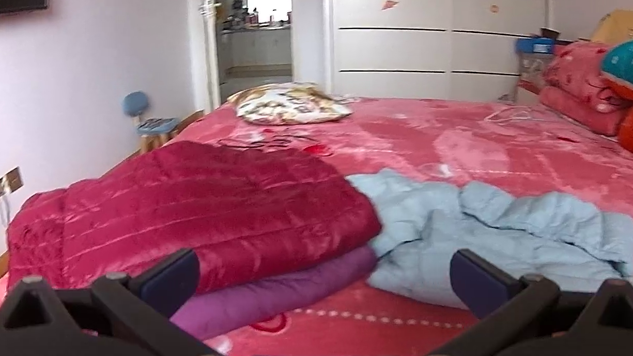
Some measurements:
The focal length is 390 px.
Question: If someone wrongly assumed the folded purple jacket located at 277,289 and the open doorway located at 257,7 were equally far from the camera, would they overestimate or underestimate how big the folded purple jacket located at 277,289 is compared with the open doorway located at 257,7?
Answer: overestimate

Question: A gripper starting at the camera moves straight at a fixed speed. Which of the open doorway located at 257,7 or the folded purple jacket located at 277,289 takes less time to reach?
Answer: the folded purple jacket

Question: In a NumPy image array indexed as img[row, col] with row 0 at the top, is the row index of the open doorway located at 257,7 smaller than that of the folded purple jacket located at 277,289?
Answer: yes

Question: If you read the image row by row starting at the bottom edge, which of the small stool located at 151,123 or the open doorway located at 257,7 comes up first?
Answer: the small stool

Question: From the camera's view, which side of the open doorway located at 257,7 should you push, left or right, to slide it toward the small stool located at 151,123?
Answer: right

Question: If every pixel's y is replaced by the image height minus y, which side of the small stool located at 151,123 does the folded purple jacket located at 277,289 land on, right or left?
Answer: right

